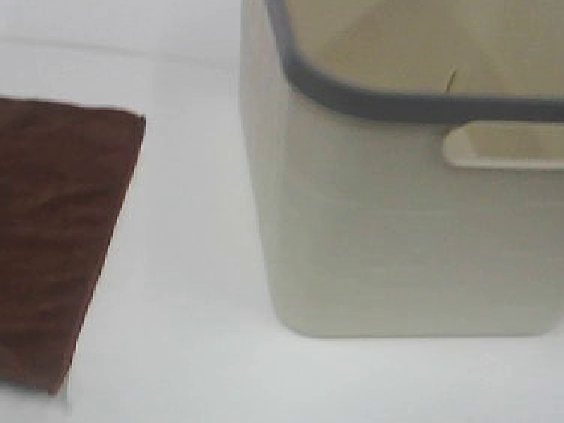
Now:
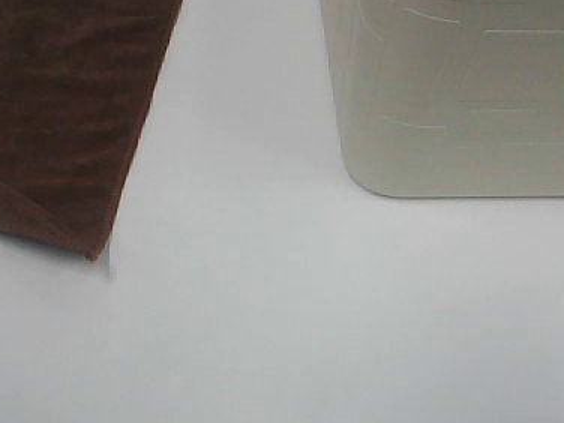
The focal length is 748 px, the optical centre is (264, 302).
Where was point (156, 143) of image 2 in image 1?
[111, 291]
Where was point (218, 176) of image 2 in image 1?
[165, 319]
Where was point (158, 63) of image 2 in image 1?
[113, 223]
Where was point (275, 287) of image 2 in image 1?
[215, 415]
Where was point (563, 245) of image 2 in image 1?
[459, 376]
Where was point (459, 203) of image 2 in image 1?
[372, 341]
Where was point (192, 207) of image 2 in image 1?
[143, 347]
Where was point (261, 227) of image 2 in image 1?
[203, 363]
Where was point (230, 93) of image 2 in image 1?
[175, 248]
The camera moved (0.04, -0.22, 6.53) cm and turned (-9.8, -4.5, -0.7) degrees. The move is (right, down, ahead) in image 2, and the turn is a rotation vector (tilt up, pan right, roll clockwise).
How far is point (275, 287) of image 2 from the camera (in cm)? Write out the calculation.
Match in image 1: (215, 415)
Lens distortion: small
With the camera's turn undone = (215, 415) rotated by (9.8, 4.5, 0.7) degrees = (274, 286)
Shift in x = 274 - 275 = -1 px, too small to triangulate
Estimated depth ≈ 40.2 cm
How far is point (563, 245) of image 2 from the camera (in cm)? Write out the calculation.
Match in image 1: (459, 376)
Lens distortion: small
With the camera's turn undone = (459, 376) rotated by (9.8, 4.5, 0.7) degrees = (523, 251)
Shift in x = 523 - 563 = -40 px
Pixels from centre = 523 - 264 = 259 px
Depth = (focal length · move right - pixels from centre · move ahead) / shift = (748 · 0.04 - 259 · 6.53) / (-40) = (29.92 - 1691.27) / (-40) = -1661.35 / (-40) = 41.5 cm
